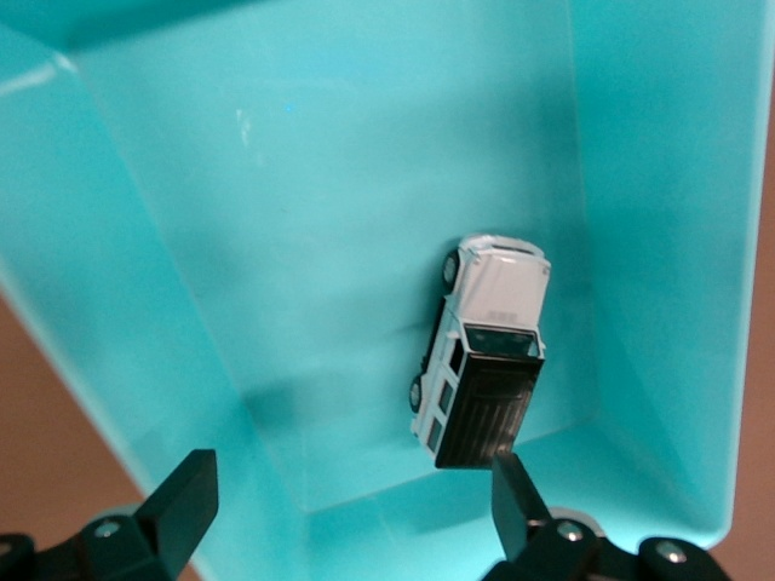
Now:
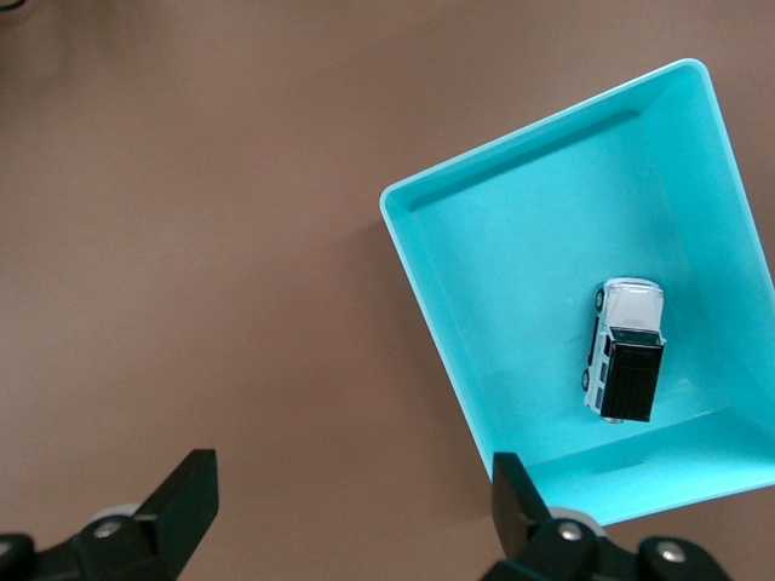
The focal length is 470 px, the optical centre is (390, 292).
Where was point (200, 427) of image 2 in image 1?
out of view
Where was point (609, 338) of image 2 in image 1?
[462, 344]
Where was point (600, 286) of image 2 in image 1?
[452, 245]
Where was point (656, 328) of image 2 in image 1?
[534, 326]
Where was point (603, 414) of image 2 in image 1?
[439, 463]
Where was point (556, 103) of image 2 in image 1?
out of view
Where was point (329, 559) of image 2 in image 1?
out of view
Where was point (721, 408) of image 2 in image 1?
[585, 419]
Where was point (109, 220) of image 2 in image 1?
out of view
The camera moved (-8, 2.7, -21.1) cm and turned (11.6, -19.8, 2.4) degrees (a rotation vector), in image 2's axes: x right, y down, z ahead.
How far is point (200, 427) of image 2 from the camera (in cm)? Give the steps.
In image 1: out of view, so can't triangulate
Depth by eye ≈ 52.9 cm
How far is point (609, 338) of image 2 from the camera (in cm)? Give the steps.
In image 1: (462, 344)
Lens distortion: small
Corrected for the turn = (462, 344) rotated by (-11.6, 19.8, -2.4) degrees = (659, 451)
Parallax in y = 451 − 338 = 113 px
Pixels from centre = 451 − 292 = 159 px
Depth = (focal length × move down − pixels from centre × move ahead) / parallax = (470 × 2.7 − 159 × (-21.1)) / 113 = (1269 − (-3354.9)) / 113 = 4623.9 / 113 = 40.9 cm
